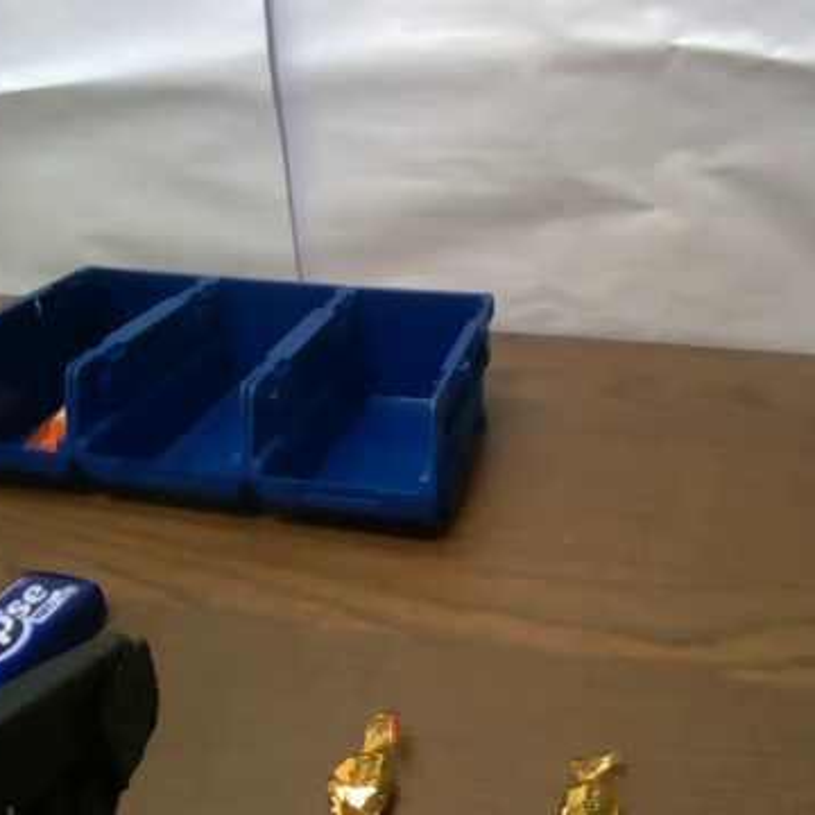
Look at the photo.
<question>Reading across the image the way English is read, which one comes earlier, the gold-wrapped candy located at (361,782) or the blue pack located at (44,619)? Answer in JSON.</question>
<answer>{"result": "the blue pack"}</answer>
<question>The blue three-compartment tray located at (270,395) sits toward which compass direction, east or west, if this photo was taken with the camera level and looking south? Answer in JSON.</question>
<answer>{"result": "east"}</answer>
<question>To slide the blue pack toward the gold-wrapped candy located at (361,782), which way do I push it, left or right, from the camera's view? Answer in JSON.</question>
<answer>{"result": "right"}</answer>
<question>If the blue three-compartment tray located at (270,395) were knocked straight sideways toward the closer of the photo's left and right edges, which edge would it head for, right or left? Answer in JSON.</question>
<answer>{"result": "left"}</answer>
